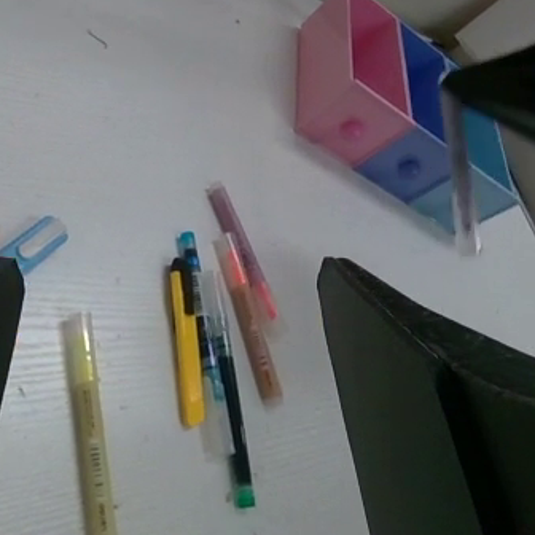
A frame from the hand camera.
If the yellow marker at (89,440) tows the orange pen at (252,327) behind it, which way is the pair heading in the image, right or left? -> Left
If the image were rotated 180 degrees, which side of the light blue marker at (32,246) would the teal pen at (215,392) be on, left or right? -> Left
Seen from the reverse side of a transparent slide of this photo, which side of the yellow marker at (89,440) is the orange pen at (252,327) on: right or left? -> Left
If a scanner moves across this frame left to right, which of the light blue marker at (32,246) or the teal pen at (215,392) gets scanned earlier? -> The light blue marker
